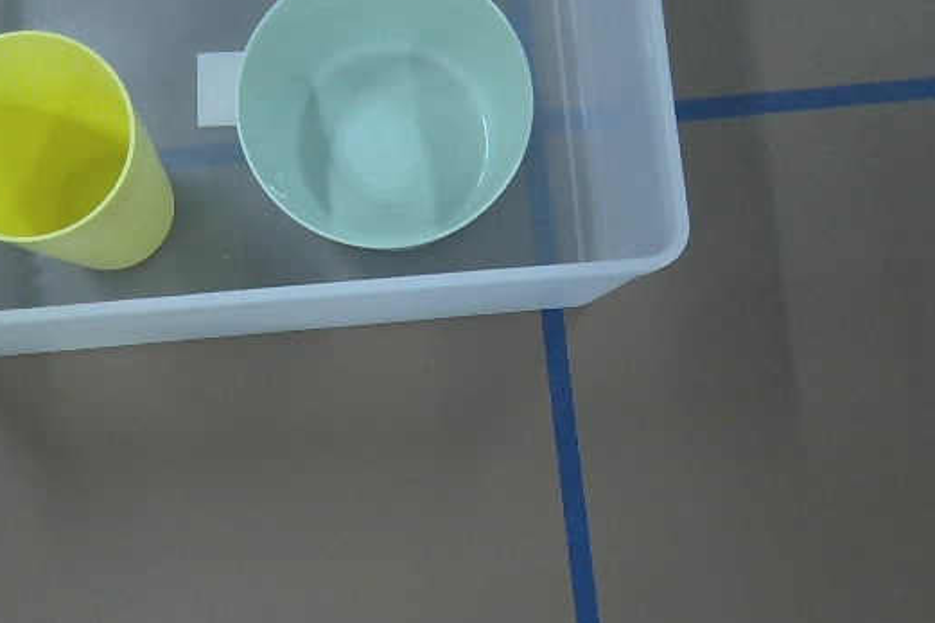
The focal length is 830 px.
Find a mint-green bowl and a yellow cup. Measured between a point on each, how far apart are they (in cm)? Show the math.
Mint-green bowl: pixel (386, 94), depth ~ 38.0 cm
Yellow cup: pixel (36, 148), depth ~ 35.0 cm
Offset across the image ~ 14.9 cm
Depth offset = 38.0 - 35.0 = 3.0 cm
Total distance = sqrt(offset across the image**2 + depth offset**2) = sqrt(14.9**2 + 3.0**2) = 15.2 cm
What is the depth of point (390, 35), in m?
0.375
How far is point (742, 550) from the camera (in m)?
0.370
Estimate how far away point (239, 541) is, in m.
0.367
